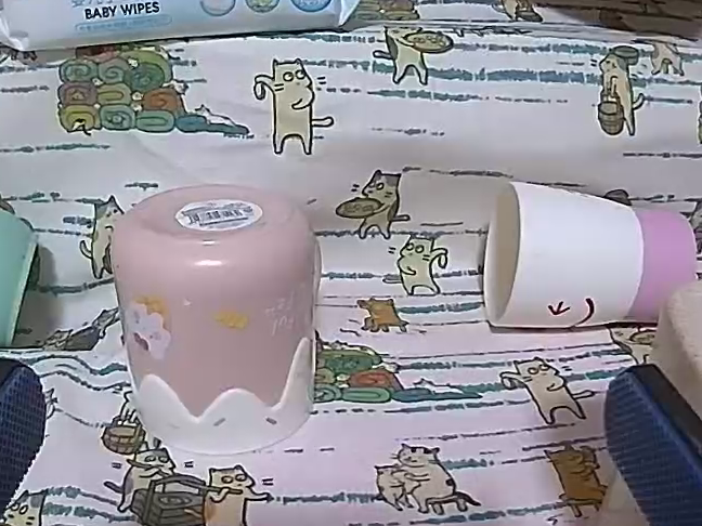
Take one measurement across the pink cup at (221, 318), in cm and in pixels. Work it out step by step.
Physical size ≈ 7.6 cm
Edge pixels: (124, 334), (315, 303)
Apparent size = √((315 - 124)² + (334 - 303)²) = 193 px
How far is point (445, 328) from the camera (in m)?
0.350
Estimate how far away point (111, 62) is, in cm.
35.5
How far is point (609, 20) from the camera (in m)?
0.457
